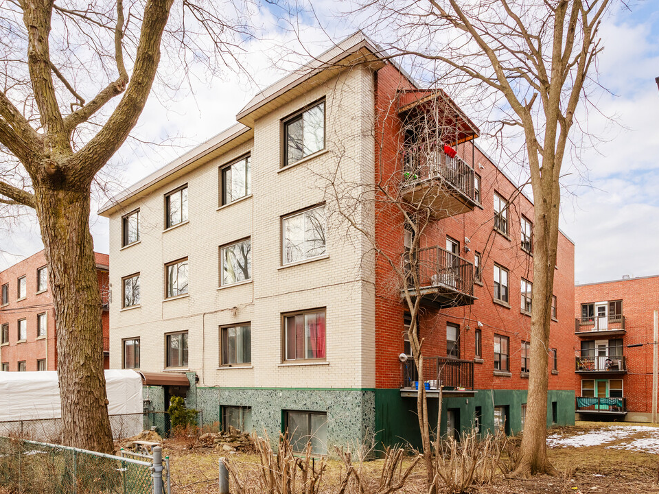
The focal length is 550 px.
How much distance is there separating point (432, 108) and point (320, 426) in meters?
8.81

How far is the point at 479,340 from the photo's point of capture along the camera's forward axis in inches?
813

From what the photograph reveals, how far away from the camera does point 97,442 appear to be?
816 cm

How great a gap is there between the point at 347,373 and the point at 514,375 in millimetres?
12004

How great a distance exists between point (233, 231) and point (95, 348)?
10619 mm

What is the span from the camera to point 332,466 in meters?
12.7

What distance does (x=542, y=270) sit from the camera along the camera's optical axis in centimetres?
1119

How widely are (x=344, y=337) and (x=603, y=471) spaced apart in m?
6.63

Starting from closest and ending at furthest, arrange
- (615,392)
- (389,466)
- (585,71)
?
1. (389,466)
2. (585,71)
3. (615,392)

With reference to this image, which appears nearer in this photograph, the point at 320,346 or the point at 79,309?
the point at 79,309

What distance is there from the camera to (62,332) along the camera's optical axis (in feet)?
27.6

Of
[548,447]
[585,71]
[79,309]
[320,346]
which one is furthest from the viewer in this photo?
[548,447]

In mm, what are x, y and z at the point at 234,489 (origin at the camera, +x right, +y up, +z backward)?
(-1186, -3027, -6845)

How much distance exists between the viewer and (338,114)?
15.6 metres

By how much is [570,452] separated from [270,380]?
371 inches

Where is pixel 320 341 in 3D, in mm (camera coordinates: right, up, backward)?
(-258, -2640, -15331)

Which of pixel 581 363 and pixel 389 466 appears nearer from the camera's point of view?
pixel 389 466

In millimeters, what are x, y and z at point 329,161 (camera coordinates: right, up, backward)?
(-8, 2438, -15625)

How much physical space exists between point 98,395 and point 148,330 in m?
14.9

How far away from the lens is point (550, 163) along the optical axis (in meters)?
11.4

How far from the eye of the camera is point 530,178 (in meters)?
11.8

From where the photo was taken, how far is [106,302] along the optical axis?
30.0 m
